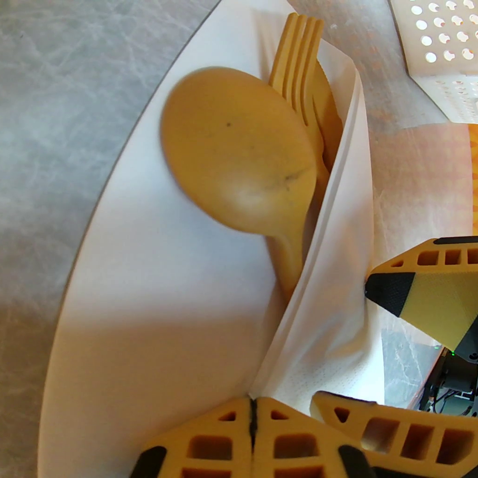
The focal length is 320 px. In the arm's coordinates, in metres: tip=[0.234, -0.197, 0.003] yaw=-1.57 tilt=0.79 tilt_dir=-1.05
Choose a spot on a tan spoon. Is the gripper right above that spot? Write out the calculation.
Tan spoon: at (238, 150)
Where the gripper would land: (227, 392)
Gap right in the picture ~ -0.010 m (measured in the arm's xy plane; from this camera angle, the point appears right of the landing spot)
Gap up in the picture ~ 0.069 m
Picture right, in the arm's axes = (cos(yaw), sin(yaw)) = (cos(-1.57), sin(-1.57)) = (0.001, -1.000)
Picture up, in the arm's axes = (-sin(yaw), cos(yaw)) = (1.000, 0.001)
Move = gap right * picture right + gap up * picture up = -0.010 * (0.001, -1.000) + 0.069 * (1.000, 0.001) = (0.069, 0.010) m
Target = tip + move = (0.234, -0.197) + (0.069, 0.010) = (0.303, -0.187) m
Length of the move = sqrt(0.069**2 + 0.010**2) = 0.070 m
Lined up (within 0.02 m)? 0.070 >= 0.02, so no
